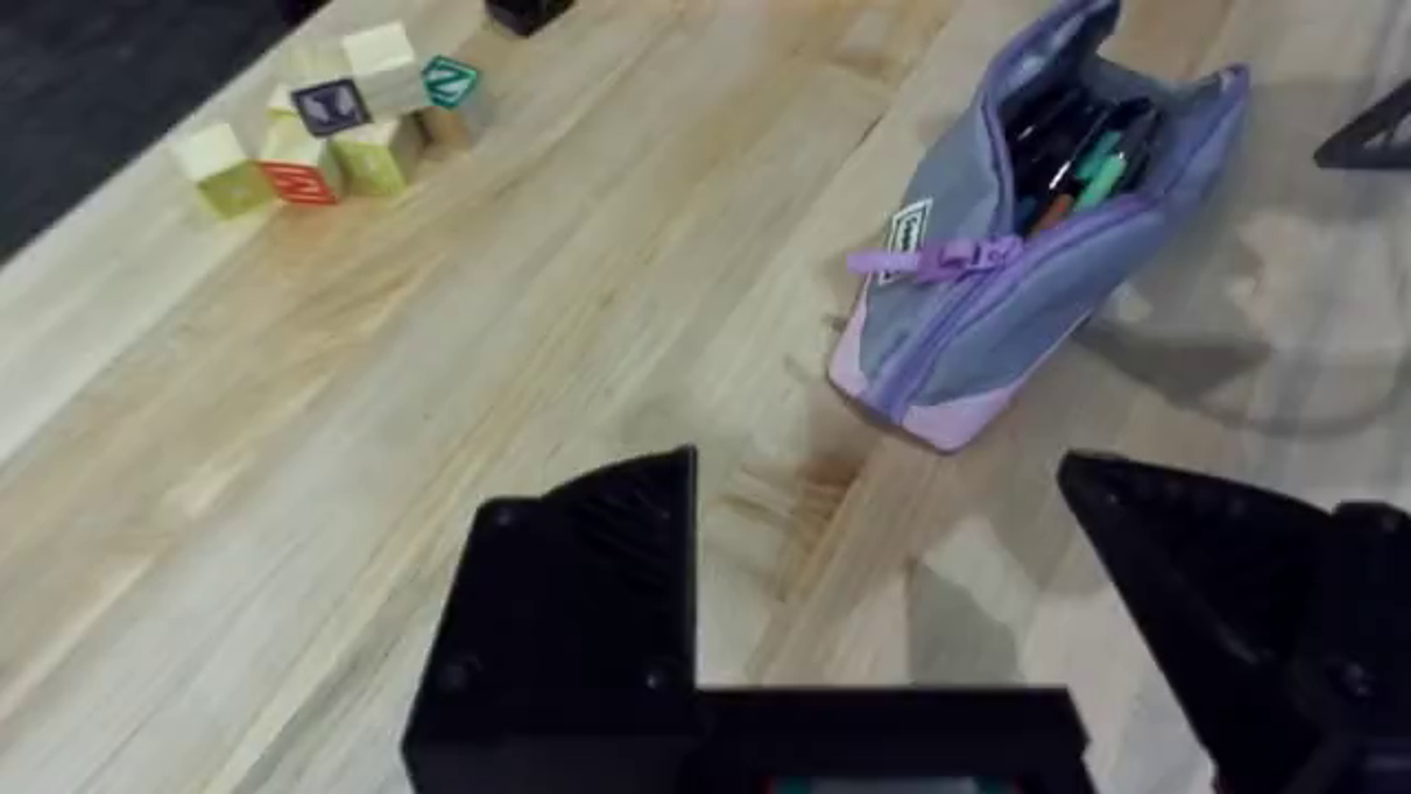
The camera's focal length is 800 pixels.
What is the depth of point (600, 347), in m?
0.38
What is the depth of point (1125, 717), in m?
0.32
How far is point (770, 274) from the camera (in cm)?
40.1
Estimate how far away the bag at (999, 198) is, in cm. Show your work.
Physical size ≈ 9.6 cm
Edges: (932, 150), (1118, 284)
Size in the image = √((1118 − 932)² + (284 − 150)²) = 229 px
Distance from the camera = focal length × physical size / size in the image = 800 × 9.6 / 229 = 33.5 cm
